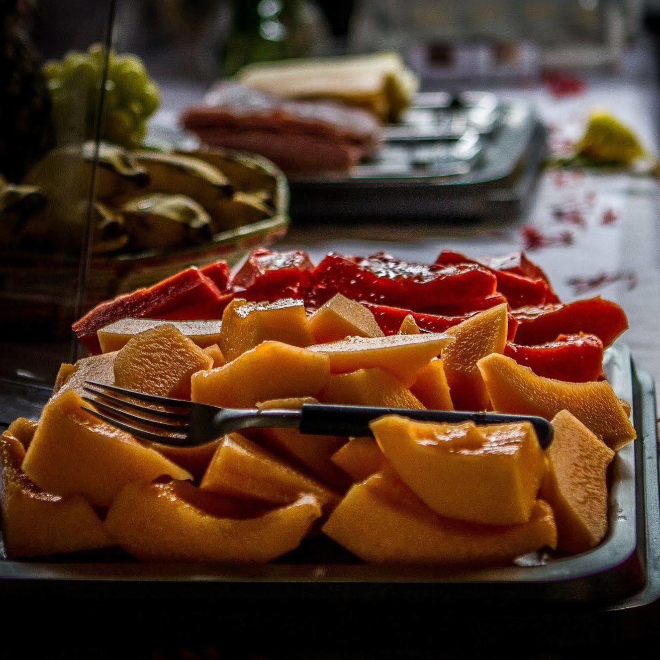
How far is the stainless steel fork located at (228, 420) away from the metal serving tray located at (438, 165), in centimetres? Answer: 56.1 centimetres.
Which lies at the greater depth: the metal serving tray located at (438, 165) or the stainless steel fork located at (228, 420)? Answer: The metal serving tray.
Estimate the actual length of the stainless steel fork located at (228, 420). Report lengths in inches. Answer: 7.7 inches.
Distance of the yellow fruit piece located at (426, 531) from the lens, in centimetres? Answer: 58.7 centimetres.
